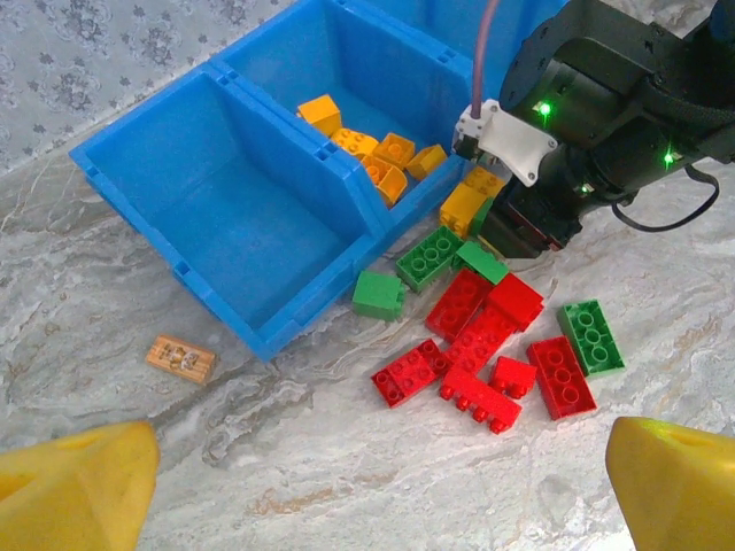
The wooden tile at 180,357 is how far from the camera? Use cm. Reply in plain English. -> Depth: 40.5cm.
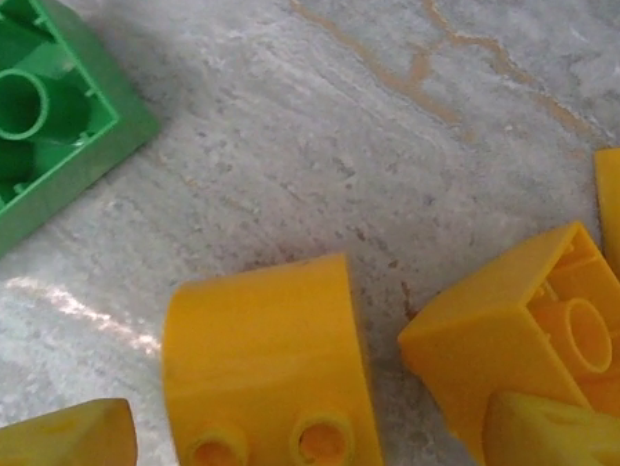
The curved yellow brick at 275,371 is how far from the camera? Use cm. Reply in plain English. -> Depth: 8.1cm.
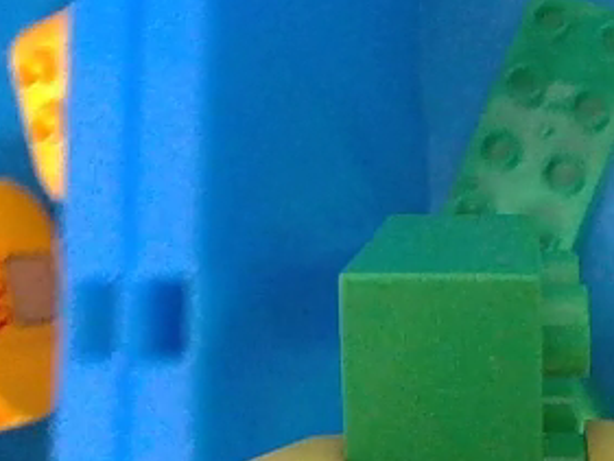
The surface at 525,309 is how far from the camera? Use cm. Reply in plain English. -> Depth: 7.9cm.
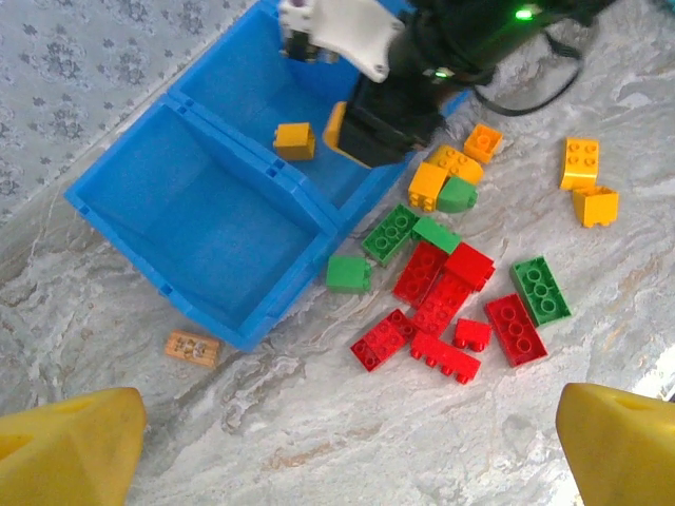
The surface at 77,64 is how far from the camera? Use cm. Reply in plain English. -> Depth: 53.0cm.
